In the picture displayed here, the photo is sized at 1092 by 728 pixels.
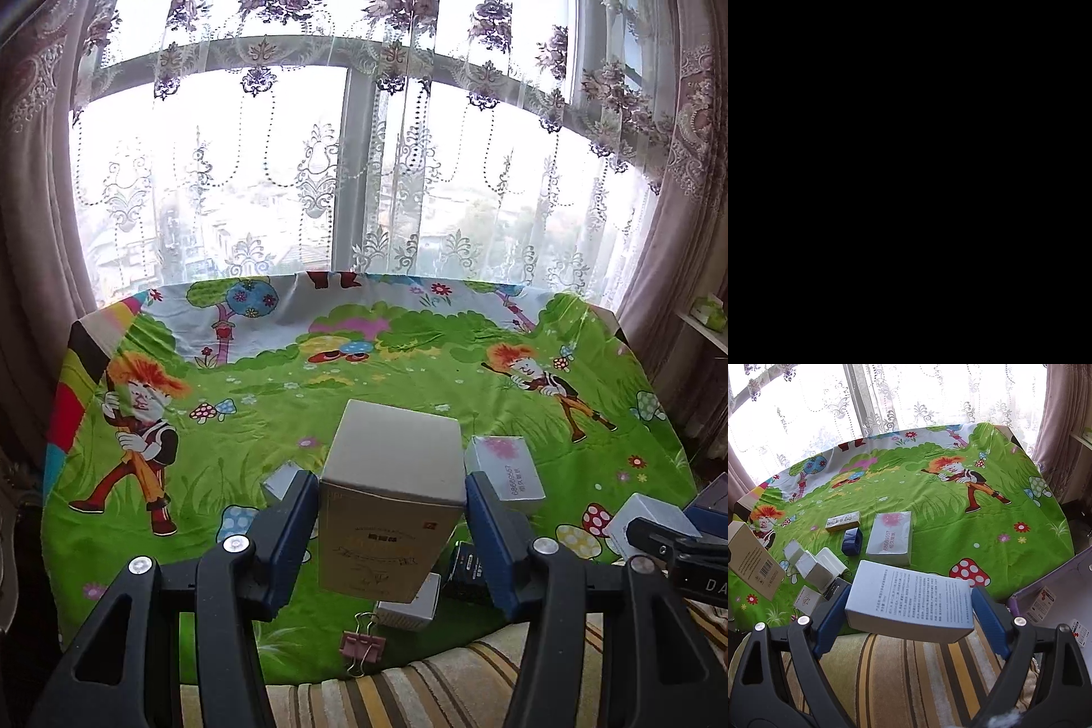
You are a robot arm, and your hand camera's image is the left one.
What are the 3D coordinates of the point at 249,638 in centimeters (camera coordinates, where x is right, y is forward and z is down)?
(-2.3, 4.7, 5.1)

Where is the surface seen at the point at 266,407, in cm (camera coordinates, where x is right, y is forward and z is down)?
(-12.6, 43.0, 5.4)

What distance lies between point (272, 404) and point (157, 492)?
0.188m

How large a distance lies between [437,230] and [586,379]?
0.448m

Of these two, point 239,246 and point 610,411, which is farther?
point 239,246

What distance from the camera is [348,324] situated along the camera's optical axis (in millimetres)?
626

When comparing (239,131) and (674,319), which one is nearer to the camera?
(239,131)

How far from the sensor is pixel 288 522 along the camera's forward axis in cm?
8.4

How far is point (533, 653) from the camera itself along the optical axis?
3.9 centimetres

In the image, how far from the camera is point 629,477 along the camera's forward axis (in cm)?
34.1

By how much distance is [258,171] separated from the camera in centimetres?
57.8

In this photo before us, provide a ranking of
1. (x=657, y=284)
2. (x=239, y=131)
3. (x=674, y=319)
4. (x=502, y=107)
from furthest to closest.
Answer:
(x=674, y=319) → (x=657, y=284) → (x=502, y=107) → (x=239, y=131)

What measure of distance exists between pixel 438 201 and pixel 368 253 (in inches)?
7.71

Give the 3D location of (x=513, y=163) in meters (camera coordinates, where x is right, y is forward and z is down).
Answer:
(0.336, 0.659, -0.480)

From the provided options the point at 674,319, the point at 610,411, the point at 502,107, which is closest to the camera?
the point at 610,411

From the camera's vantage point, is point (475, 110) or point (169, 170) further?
point (475, 110)

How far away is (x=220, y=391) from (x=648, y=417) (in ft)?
2.201

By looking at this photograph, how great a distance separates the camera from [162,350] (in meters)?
0.469

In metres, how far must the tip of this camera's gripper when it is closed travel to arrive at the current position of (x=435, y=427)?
0.027

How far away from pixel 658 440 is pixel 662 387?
112.3cm

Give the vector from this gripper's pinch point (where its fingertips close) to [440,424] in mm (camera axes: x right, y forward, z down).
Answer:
(21, 5, -20)

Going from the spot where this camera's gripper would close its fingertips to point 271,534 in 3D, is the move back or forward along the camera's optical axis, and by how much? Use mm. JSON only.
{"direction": "back", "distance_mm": 49}

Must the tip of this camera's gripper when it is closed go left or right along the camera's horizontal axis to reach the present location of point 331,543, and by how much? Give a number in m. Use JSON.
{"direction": "left", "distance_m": 0.023}

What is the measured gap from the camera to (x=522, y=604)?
0.179 ft

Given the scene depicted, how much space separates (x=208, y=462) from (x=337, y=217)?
0.572 meters

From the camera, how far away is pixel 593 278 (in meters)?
0.885

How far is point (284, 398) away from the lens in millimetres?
447
